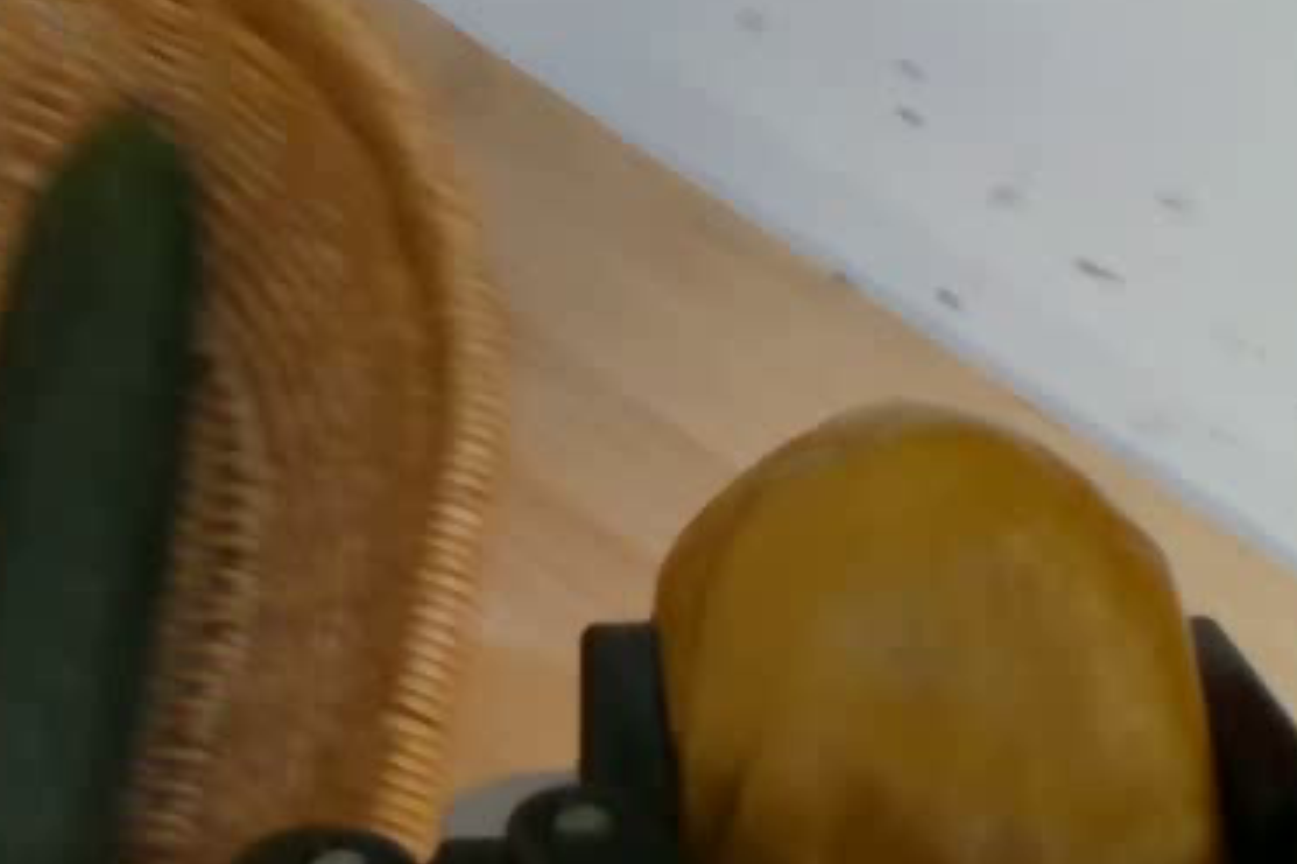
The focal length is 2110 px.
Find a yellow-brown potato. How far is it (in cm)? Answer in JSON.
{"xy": [952, 732], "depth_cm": 14.8}
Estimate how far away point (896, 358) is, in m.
0.420
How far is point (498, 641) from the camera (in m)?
0.401
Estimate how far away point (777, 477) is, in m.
0.171
